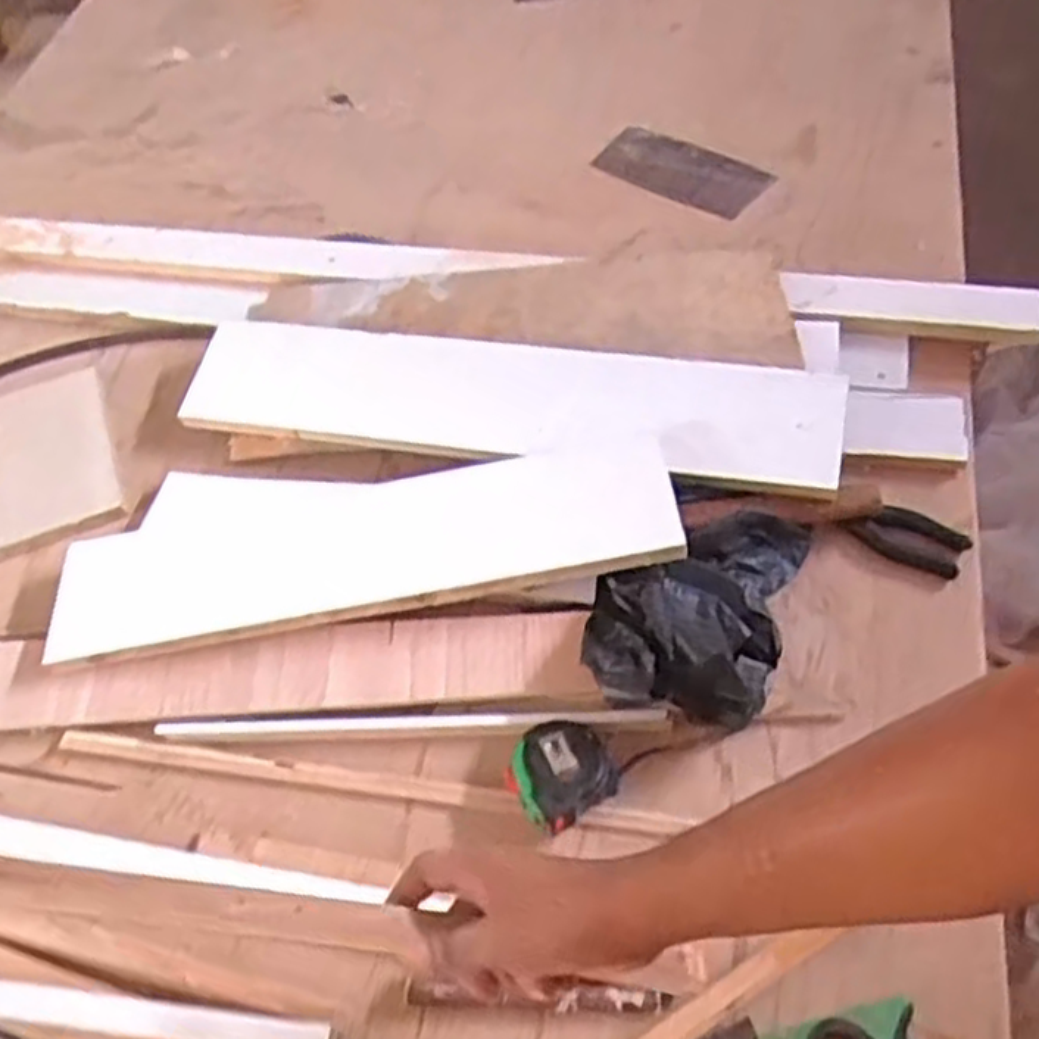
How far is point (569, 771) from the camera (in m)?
0.706
